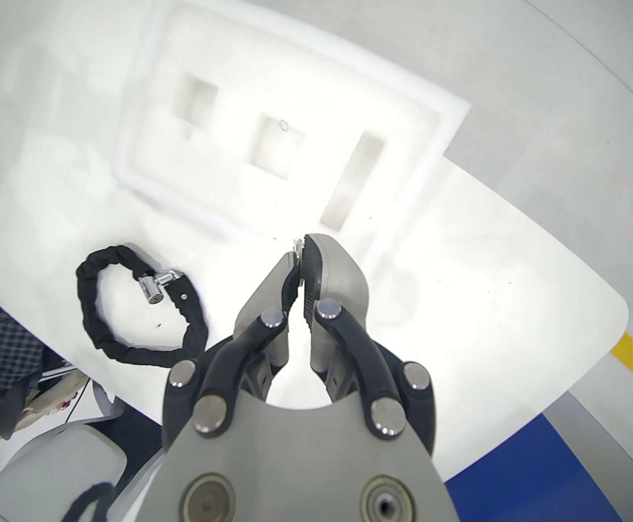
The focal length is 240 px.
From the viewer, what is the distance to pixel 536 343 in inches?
10.81

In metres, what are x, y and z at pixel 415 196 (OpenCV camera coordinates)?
(0.100, -0.050, 0.219)

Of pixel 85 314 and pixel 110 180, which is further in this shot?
pixel 85 314

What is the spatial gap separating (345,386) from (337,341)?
15 millimetres

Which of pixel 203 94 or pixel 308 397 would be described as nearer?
pixel 203 94

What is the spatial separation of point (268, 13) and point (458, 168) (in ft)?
0.738

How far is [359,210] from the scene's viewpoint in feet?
0.767

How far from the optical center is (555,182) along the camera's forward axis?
0.725m

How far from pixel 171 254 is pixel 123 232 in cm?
7.6

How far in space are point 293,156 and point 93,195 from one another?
29.0cm

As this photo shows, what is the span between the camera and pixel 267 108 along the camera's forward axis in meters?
0.220

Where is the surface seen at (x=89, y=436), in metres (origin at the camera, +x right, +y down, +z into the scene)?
(-0.431, 0.369, 0.417)

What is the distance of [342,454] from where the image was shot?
0.164 feet

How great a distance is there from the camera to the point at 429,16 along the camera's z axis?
0.675 m

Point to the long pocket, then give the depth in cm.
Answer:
(353, 183), 22.9 cm

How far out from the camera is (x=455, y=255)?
262mm

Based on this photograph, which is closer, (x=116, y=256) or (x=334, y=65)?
(x=334, y=65)

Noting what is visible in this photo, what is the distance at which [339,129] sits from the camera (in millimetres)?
216
